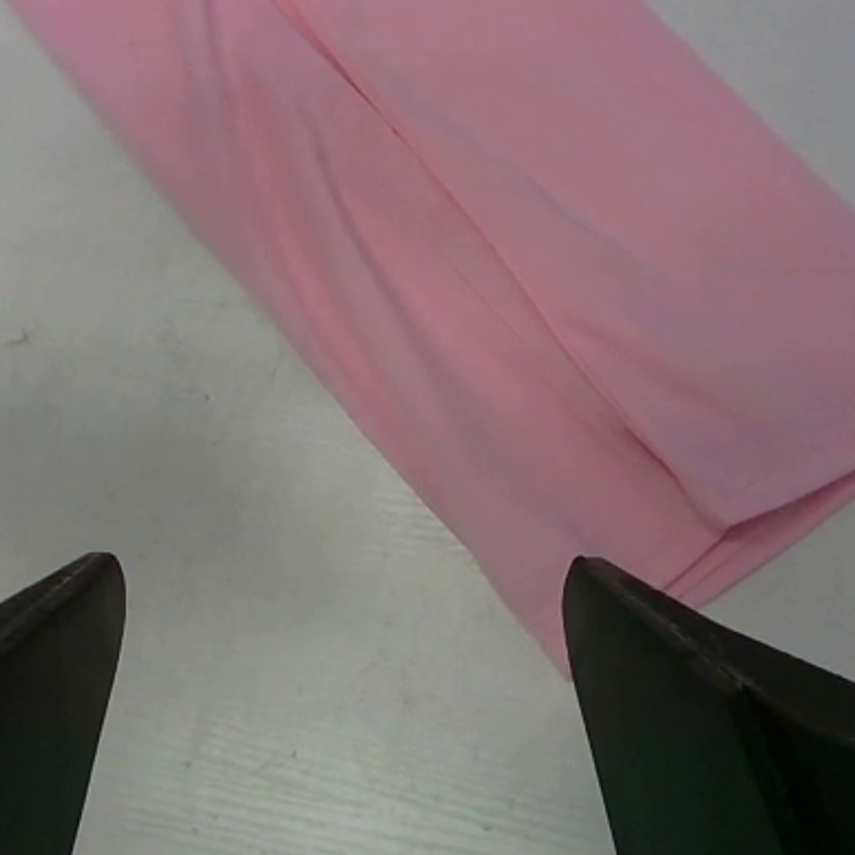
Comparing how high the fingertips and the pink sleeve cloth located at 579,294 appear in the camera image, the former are lower.
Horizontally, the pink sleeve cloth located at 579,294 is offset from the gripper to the right.
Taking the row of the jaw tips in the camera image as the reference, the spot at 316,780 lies below it.
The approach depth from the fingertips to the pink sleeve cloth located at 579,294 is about 204 mm.
